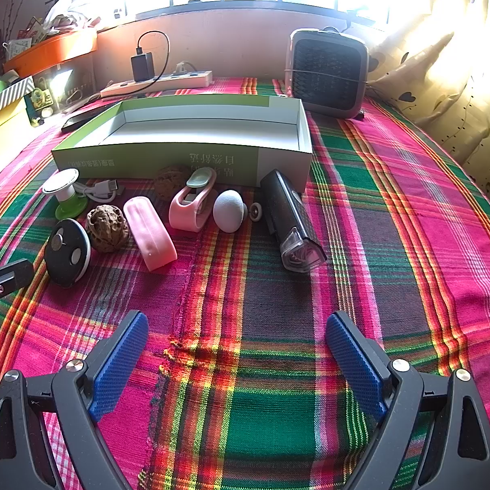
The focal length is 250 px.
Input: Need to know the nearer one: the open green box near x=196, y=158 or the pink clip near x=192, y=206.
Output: The pink clip.
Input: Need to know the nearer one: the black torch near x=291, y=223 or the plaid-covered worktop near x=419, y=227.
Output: The black torch.
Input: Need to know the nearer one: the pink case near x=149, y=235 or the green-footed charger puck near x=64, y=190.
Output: The pink case.
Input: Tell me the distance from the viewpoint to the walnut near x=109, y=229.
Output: Roughly 13.4 cm.
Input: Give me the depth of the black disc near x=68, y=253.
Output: Roughly 12.7 cm.
